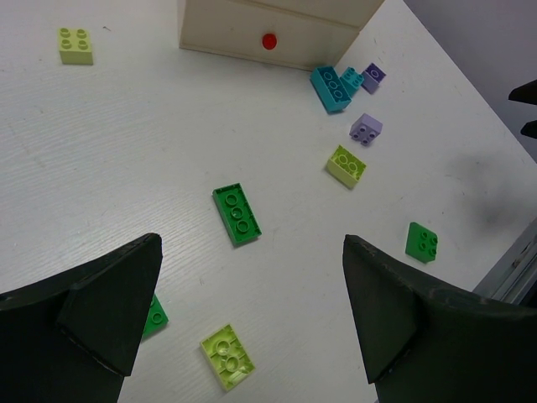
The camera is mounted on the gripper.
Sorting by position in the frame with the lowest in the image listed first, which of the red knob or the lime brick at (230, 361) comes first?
The lime brick.
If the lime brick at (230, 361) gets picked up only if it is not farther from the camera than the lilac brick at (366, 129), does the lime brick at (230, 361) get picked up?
Yes.
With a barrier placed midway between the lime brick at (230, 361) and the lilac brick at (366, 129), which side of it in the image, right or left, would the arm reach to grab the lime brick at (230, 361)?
Left.
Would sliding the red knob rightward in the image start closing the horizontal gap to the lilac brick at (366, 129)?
Yes.
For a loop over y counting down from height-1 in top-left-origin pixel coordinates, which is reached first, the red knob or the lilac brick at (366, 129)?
The lilac brick.
